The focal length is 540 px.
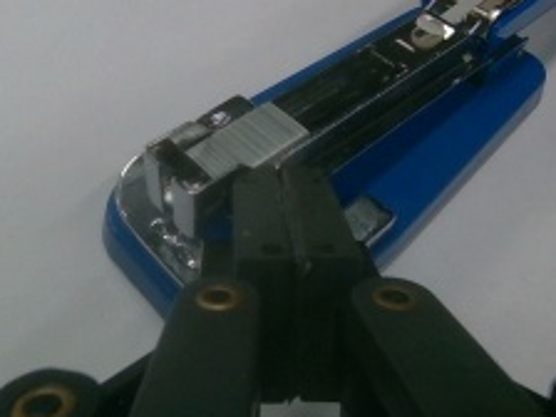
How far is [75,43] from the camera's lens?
173 millimetres

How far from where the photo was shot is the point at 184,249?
0.337ft

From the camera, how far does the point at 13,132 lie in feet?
0.486

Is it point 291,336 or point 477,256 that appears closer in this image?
point 291,336

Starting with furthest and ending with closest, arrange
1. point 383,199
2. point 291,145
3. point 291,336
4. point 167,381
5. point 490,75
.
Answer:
1. point 490,75
2. point 383,199
3. point 291,145
4. point 291,336
5. point 167,381

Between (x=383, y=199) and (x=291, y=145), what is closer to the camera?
(x=291, y=145)

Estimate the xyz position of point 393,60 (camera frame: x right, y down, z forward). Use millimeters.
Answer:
(28, -36, 131)

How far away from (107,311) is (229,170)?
5.5 cm

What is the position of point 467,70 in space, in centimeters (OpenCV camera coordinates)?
(5.0, -3.7, 14.6)

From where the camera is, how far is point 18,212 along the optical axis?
0.436 feet

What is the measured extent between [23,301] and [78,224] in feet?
0.076

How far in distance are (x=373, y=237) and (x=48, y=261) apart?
76 mm

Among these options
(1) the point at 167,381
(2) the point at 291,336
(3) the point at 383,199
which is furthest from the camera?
(3) the point at 383,199

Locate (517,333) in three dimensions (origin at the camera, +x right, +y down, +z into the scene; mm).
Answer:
(53, 28, 127)

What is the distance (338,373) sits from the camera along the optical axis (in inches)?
3.11

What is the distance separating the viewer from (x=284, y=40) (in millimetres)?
182

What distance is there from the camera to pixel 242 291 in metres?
0.071

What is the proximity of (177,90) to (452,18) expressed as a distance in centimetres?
8.0

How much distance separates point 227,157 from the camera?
87 millimetres

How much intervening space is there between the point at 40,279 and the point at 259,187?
67 millimetres

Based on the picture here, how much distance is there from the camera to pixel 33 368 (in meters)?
0.111

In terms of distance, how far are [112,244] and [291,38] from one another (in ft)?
0.324

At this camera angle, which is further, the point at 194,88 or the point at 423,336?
the point at 194,88
